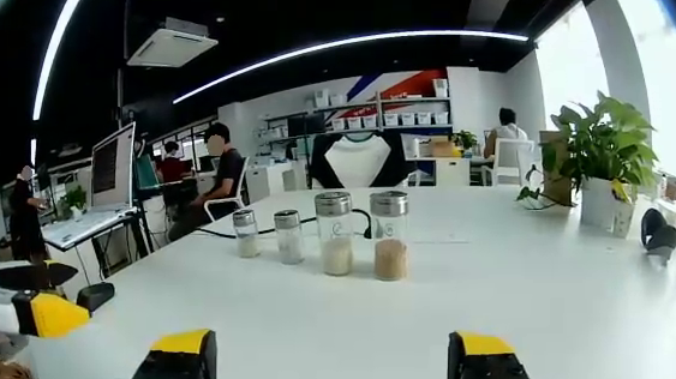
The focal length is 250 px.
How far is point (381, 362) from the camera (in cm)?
21.7
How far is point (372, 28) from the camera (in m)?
3.101
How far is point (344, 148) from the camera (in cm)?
124.8
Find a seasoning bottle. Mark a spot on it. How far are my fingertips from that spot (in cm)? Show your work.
Where the fingertips would meet: pixel (352, 324), depth ≈ 12.8 cm
Seasoning bottle: pixel (333, 204), depth ≈ 36.9 cm
Ahead = object depth - fingertip depth = 36.9 - 12.8 = 24.1 cm
Right of the fingertips ≈ -0.8 cm
Down from the fingertips ≈ -8.0 cm
Straight-line distance = sqrt(ahead^2 + right^2 + down^2) = sqrt(24.1^2 + (-0.8)^2 + (-8.0)^2) = 25.4 cm
